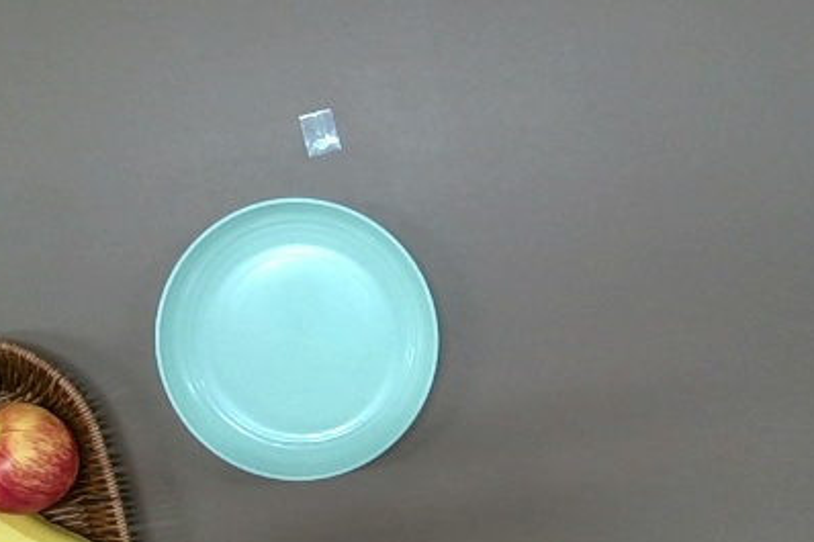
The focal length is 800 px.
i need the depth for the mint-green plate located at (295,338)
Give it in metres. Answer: 0.570 metres
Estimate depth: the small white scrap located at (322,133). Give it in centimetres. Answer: 56.2 centimetres
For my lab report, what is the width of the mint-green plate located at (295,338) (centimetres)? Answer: 19.8 centimetres
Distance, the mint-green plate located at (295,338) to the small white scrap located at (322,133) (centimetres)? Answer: 14.7 centimetres
